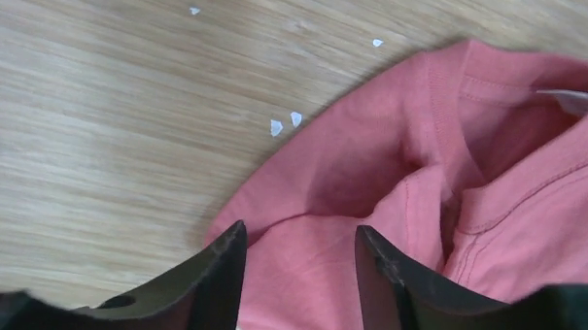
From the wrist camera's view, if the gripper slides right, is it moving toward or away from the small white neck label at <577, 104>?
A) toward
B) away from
A)
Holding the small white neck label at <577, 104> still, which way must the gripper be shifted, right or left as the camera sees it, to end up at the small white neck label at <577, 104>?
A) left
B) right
B)
